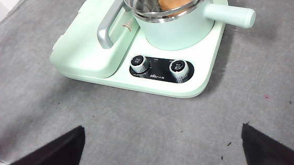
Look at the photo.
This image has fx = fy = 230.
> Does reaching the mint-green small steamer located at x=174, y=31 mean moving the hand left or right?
right
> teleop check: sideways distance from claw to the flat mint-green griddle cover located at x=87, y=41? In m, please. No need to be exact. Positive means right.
-0.17
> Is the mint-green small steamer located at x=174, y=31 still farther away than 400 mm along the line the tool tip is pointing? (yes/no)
no
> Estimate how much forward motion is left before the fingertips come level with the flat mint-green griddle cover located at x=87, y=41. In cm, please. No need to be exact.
40
